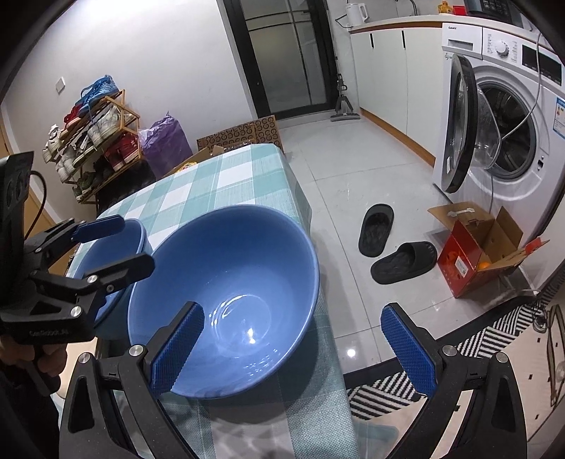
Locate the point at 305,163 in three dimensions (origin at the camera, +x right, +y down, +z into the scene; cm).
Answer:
(7.7, -50.1, 127.3)

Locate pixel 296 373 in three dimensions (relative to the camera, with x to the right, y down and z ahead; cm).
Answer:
(0.4, 11.7, 17.2)

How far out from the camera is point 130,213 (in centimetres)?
45.9

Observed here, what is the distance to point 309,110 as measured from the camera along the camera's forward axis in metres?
1.697

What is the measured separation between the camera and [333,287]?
0.716 m

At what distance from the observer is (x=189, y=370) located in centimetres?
14.2

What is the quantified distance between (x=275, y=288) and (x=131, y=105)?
1.427 meters

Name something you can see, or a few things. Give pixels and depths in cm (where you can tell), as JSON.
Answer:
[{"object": "smaller bowl", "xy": [117, 244], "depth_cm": 24.6}, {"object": "washing machine", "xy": [501, 117]}, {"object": "larger bowl", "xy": [230, 282], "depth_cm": 22.5}, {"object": "shoe rack", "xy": [128, 120], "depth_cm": 80.6}, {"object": "red cardboard box", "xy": [477, 258], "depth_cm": 43.1}]

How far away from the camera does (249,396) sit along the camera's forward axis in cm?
16.2

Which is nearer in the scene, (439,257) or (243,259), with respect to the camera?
(243,259)

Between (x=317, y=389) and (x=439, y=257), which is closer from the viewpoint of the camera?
(x=317, y=389)

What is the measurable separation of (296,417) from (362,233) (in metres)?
0.742

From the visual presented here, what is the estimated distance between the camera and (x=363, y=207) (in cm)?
93.3

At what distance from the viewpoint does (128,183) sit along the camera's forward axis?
3.494 feet

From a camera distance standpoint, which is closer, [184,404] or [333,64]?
[184,404]

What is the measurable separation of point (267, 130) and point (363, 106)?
3.495 feet

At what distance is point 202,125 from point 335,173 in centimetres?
84.1

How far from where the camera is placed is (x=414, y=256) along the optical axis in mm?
671
